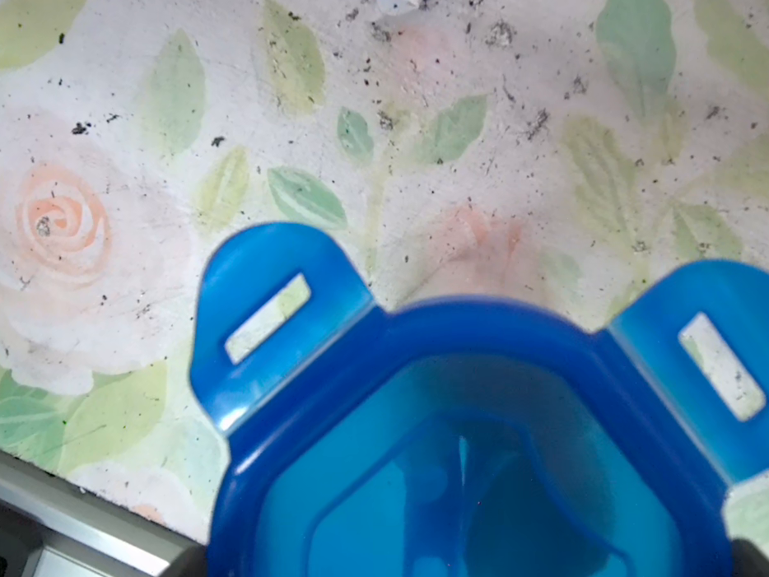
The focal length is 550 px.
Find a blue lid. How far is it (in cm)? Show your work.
Pixel: (459, 384)
Edge pixels: (225, 472), (758, 472)
Size in pixels = 758 - 225 = 533 px
True size ≈ 8.8 cm
Depth = focal length * true size / size in pixels = 550 * 8.8 / 533 = 9.1 cm
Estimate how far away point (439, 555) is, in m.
0.091
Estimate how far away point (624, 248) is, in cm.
23.1
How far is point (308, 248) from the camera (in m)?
0.095
